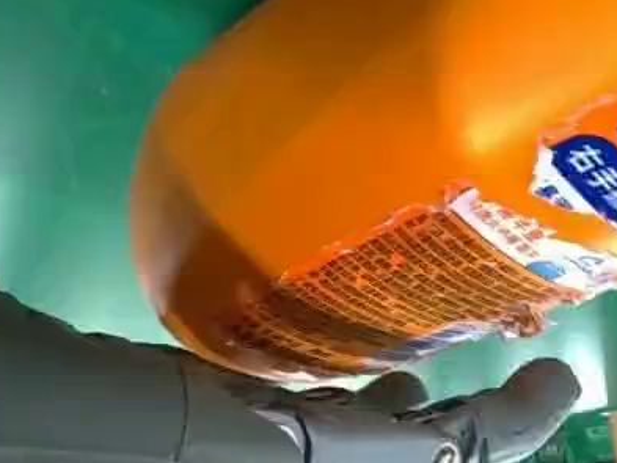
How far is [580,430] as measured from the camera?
2545 millimetres

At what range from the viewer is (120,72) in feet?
0.546

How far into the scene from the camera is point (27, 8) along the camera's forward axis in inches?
5.81

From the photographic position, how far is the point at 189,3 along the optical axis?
14.4cm

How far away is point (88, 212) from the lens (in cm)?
23.7

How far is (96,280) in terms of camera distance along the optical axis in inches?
11.63

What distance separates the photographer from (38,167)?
20.9cm
